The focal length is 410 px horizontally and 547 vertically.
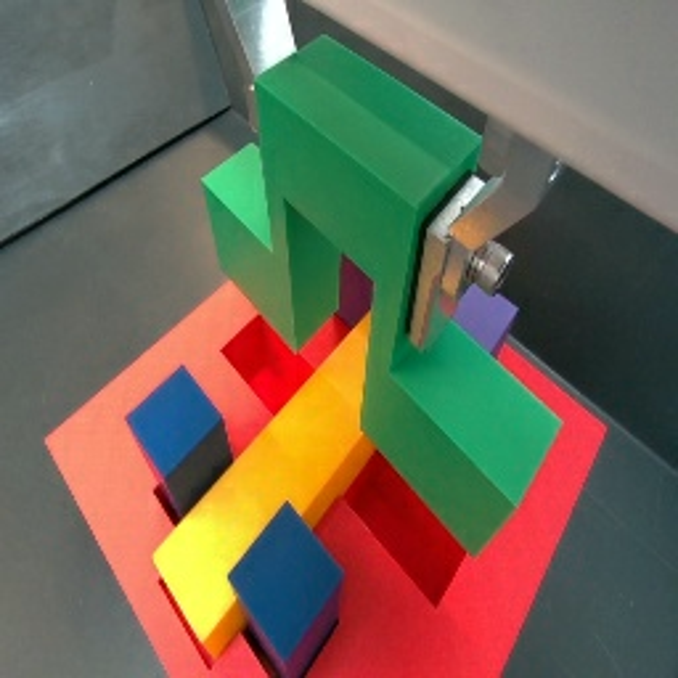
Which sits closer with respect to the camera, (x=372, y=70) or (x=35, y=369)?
(x=372, y=70)

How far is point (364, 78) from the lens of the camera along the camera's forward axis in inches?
4.82

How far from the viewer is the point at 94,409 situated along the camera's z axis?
0.237m

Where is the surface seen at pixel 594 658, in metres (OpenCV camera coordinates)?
(0.150, 0.137, 0.233)

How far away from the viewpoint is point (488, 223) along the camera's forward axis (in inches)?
3.79

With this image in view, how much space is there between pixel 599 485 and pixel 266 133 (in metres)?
0.284

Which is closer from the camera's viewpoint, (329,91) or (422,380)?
(329,91)

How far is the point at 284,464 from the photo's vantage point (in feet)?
0.639

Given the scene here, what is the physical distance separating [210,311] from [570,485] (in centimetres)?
22.9

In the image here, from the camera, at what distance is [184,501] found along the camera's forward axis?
0.183 m

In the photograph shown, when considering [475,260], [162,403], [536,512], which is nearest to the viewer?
[475,260]

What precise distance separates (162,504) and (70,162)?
0.307 meters

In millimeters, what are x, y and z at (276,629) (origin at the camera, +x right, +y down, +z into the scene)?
(-18, 73, 138)

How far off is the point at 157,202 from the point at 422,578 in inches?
13.65

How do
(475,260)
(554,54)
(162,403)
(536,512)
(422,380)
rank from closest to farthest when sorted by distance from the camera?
(554,54)
(475,260)
(422,380)
(162,403)
(536,512)

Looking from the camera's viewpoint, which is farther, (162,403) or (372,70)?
(162,403)

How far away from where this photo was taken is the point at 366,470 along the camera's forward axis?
0.277 m

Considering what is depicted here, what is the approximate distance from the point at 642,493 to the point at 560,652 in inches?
4.29

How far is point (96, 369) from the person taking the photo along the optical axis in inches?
12.34

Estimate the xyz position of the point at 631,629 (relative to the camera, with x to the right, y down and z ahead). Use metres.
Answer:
(0.176, 0.128, 0.240)

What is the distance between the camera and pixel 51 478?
27.2 cm

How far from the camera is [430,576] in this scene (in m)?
0.245

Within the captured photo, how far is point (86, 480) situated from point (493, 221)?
22.1 centimetres
